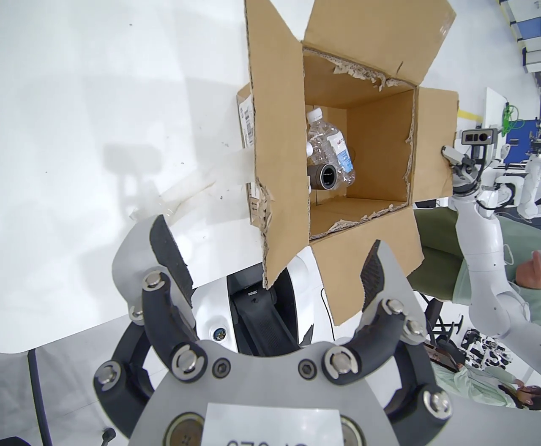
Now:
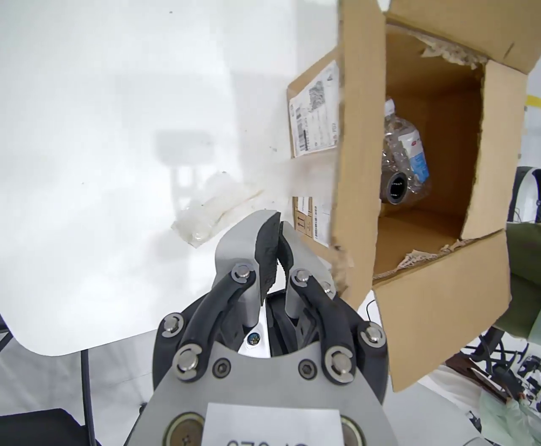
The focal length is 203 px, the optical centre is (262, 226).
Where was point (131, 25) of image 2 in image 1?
[96, 32]
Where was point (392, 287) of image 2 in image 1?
[325, 245]
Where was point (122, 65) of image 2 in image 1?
[87, 66]
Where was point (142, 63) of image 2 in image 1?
[106, 66]
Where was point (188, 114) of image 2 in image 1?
[149, 112]
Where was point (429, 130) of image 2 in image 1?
[349, 132]
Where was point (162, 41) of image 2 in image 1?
[124, 48]
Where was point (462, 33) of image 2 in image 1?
[360, 55]
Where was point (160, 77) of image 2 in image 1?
[122, 78]
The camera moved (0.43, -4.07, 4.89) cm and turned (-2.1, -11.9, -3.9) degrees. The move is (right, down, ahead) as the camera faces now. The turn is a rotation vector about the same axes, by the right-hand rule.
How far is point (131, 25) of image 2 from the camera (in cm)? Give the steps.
In image 1: (96, 32)
Lens distortion: too large to triangulate
Depth ≈ 20.4 cm
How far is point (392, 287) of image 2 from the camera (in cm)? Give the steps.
In image 1: (325, 245)
Lens distortion: small
With the camera's turn undone = (325, 245) rotated by (2.1, 11.9, 3.9) degrees = (373, 245)
Parallax in y = 245 - 287 = -42 px
Pixels from centre = 245 - 226 = 19 px
Depth = (focal length × move down - pixels from centre × move ahead) / parallax = (203 × (-4.07) - 19 × 4.89) / (-42) = (-826.21 - 92.91) / (-42) = -919.12 / (-42) = 21.9 cm
